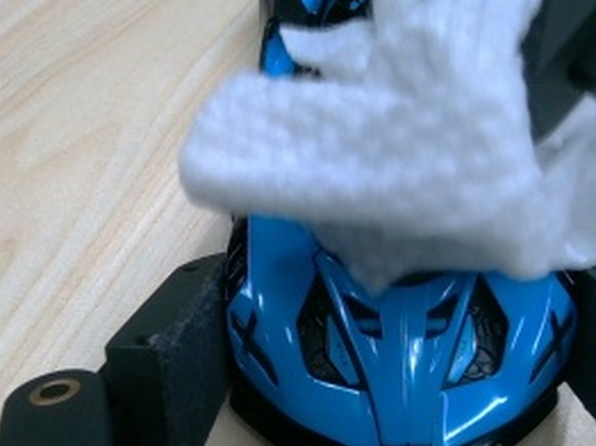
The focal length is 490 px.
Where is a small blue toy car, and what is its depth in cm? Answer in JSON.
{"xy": [394, 381], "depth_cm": 7.4}
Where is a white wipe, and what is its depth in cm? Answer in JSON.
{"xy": [383, 153], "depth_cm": 6.1}
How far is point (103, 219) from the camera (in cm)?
12.2
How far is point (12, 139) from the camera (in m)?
0.132
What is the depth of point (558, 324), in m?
0.079
